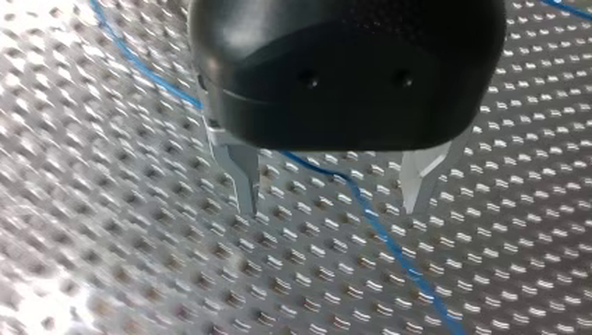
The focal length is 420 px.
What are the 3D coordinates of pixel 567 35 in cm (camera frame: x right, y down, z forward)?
(22.4, -12.2, 35.7)

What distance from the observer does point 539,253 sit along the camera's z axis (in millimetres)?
289

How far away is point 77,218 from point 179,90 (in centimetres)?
10.5

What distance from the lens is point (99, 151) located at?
0.27 meters

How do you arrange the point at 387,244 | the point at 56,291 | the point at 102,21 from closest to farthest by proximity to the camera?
1. the point at 56,291
2. the point at 387,244
3. the point at 102,21

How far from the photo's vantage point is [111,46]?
294mm

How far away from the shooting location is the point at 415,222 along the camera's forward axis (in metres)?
0.28

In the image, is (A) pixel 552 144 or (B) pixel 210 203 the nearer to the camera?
(B) pixel 210 203

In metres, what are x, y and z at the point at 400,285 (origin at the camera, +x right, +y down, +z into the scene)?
(0.063, 0.066, 0.269)

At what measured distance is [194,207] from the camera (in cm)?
26.7

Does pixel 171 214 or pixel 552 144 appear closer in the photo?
pixel 171 214

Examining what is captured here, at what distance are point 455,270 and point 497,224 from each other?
47mm

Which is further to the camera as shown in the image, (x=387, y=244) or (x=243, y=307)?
(x=387, y=244)

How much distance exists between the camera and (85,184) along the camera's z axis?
262mm

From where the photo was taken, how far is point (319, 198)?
280 millimetres

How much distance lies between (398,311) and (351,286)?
0.03 metres

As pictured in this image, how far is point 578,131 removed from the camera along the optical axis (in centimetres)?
32.6

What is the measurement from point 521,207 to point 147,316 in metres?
0.26

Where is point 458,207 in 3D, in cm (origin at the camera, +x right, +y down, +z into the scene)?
(10.8, 1.8, 29.2)

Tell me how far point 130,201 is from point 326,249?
0.12 meters

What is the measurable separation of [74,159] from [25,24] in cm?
10.8

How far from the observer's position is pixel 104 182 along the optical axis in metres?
0.26

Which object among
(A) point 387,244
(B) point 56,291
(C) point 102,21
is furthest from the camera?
(C) point 102,21
